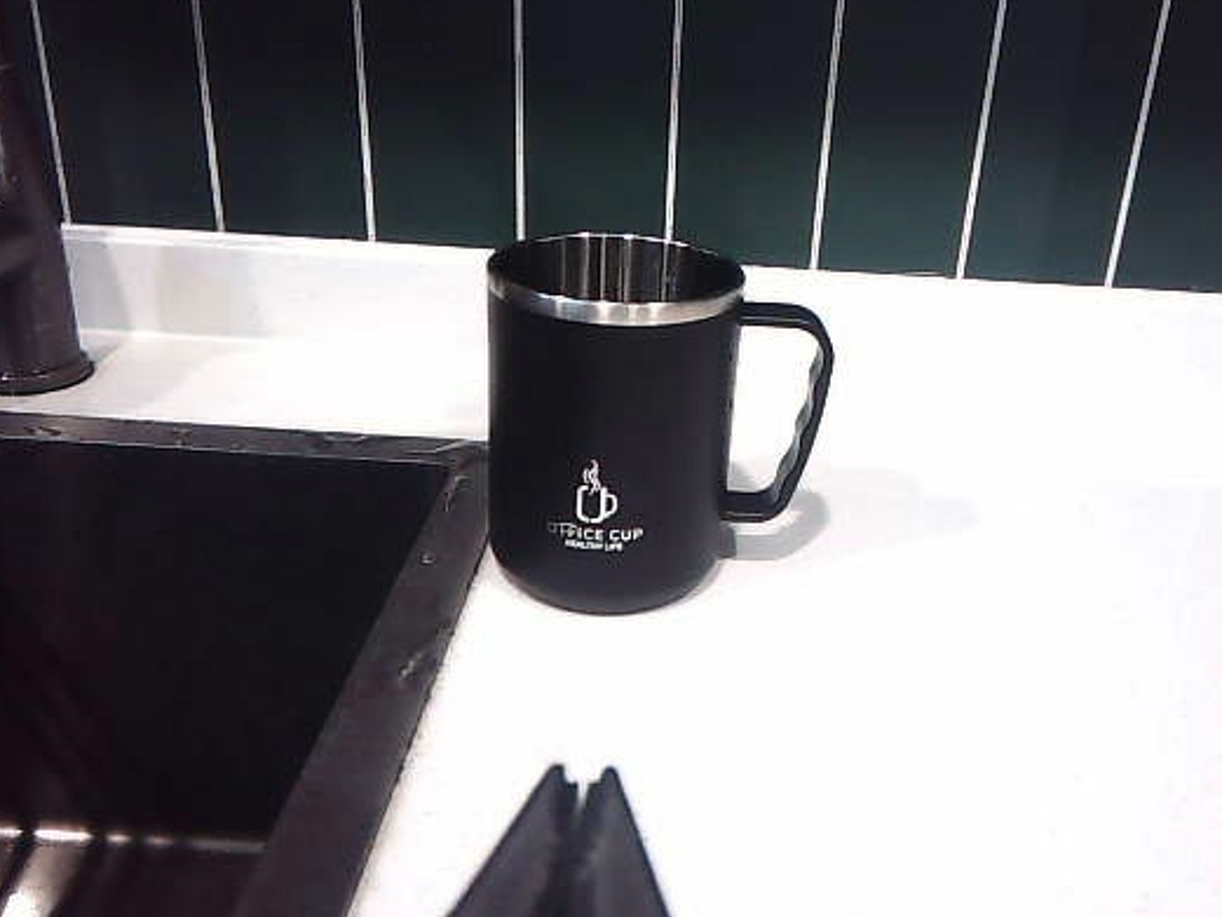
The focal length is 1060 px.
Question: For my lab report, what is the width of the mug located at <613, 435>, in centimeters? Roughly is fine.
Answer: That'd be about 11 centimeters.

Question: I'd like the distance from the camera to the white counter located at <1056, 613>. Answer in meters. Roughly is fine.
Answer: Roughly 0.37 meters.

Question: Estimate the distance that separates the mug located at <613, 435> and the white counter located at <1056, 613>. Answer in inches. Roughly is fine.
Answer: The distance is about 7 inches.

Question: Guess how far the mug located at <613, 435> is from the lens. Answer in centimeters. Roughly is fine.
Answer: It's roughly 33 centimeters from the lens.

